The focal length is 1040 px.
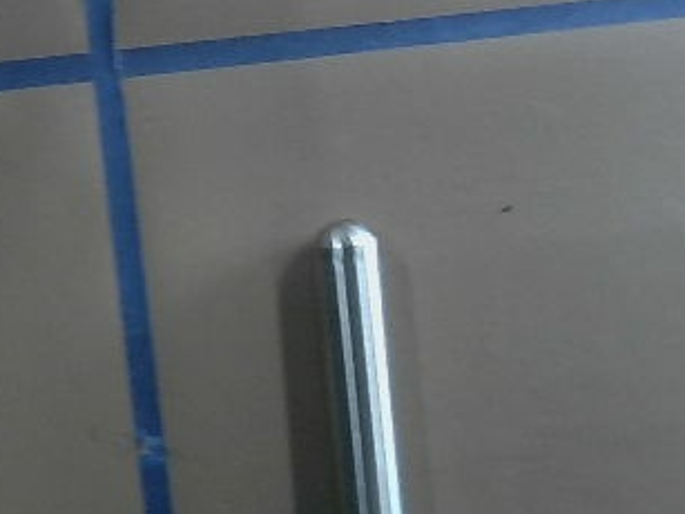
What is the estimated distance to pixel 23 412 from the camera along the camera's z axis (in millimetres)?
358

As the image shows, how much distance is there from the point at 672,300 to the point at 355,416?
0.127 m

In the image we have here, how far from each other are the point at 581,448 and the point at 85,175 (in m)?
0.204

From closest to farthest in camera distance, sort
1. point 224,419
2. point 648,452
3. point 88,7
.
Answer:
point 88,7 → point 224,419 → point 648,452

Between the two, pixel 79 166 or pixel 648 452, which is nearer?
pixel 79 166

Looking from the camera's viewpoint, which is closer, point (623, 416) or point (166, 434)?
point (166, 434)

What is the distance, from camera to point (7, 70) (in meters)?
0.345

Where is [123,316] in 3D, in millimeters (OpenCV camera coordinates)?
(-76, 20, 360)

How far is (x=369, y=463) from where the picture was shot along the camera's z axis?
0.362 meters

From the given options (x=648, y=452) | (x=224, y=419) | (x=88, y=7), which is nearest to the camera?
(x=88, y=7)

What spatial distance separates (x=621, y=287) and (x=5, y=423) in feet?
0.735

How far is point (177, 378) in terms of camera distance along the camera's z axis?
14.36 inches

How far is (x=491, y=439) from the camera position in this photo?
384 mm

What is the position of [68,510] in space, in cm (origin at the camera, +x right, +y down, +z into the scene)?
(-9.5, 8.7, 36.4)

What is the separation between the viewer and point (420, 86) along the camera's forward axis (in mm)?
366

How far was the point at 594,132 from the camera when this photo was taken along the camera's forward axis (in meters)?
0.377

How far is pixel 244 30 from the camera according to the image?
0.355 meters

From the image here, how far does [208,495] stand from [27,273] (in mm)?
100

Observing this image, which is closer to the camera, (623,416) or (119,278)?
(119,278)

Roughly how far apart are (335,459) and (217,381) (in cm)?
4.9

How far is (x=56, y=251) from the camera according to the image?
35.4 cm

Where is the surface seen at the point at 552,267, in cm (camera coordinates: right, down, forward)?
(7.6, 0.3, 38.0)
